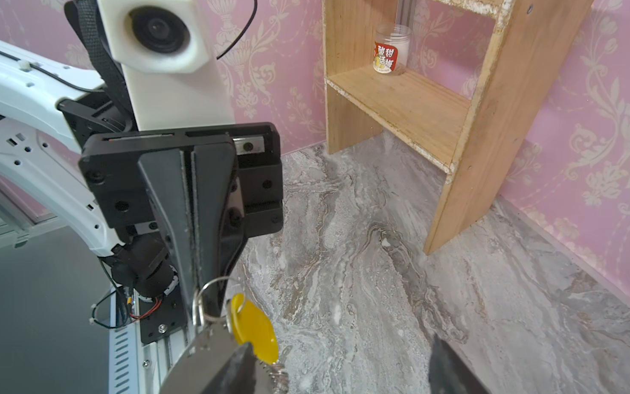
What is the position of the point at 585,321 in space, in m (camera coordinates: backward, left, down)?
(-0.468, -0.479, 0.207)

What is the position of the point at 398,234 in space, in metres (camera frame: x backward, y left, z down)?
(-0.624, -0.188, 0.077)

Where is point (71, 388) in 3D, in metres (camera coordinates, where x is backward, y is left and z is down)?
(-0.482, 0.368, 0.273)

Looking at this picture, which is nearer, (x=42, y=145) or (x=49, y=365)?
(x=42, y=145)

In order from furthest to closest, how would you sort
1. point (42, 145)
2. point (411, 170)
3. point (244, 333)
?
point (411, 170) → point (42, 145) → point (244, 333)

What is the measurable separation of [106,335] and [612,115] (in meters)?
0.934

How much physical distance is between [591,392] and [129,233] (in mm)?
631

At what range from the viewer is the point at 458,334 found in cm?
47.6

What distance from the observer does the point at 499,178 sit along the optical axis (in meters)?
0.551

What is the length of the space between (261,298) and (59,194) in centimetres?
32.9

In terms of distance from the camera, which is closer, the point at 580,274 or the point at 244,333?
the point at 244,333

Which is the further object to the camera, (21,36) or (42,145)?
(21,36)

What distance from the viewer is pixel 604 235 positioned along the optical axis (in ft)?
1.669

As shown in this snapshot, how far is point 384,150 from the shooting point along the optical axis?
82.7 centimetres

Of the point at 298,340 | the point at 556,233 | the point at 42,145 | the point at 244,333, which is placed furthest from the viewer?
the point at 556,233

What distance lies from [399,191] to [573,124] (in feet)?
1.207

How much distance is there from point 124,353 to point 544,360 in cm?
68.5

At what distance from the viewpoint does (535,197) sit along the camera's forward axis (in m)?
0.615

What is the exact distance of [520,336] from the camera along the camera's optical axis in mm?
465

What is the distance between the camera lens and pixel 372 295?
0.537m

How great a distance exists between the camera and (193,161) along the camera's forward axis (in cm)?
15.1

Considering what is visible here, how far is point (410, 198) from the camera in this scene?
2.281 ft

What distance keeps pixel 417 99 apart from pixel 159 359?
648mm
